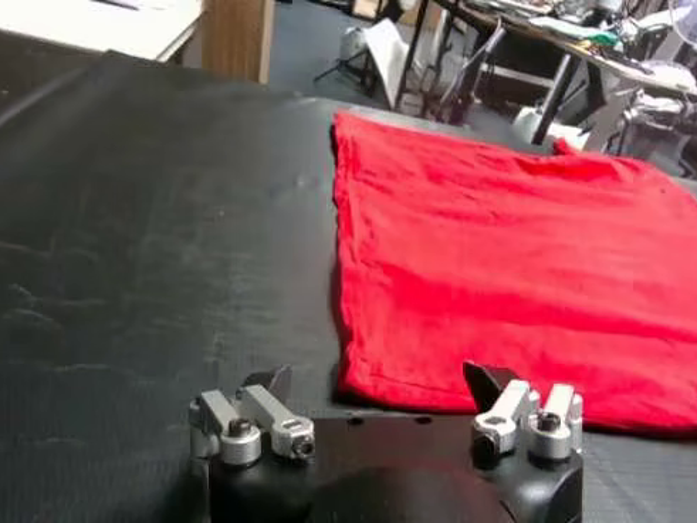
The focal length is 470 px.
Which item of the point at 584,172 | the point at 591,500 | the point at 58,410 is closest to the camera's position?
the point at 58,410

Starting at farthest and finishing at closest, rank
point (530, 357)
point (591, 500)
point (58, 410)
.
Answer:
point (530, 357)
point (591, 500)
point (58, 410)

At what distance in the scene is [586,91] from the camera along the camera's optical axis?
2749mm

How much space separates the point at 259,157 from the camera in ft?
1.39

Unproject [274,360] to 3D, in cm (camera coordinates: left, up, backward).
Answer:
(3.8, -5.1, -24.3)

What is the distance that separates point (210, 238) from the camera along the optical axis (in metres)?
0.31

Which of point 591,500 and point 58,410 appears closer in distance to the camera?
point 58,410

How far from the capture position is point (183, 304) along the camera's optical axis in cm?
26.0

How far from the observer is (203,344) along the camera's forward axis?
241 mm

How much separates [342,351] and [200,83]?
401mm

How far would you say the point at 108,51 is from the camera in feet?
1.77

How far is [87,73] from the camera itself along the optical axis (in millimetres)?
481

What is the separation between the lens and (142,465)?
0.19 metres

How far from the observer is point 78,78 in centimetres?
46.4

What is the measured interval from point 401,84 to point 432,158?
2891mm

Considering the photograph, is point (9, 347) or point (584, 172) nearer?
point (9, 347)

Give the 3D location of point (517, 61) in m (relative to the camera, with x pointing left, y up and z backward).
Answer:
(-1.377, 1.621, -3.745)

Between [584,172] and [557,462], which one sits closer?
[557,462]

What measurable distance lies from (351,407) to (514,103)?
4.09 meters

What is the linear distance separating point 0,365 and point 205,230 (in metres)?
0.14

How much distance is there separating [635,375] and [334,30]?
489.8 centimetres

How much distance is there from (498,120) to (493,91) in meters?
0.47

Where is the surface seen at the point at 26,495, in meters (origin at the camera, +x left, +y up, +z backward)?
(0.117, -0.084, -0.170)
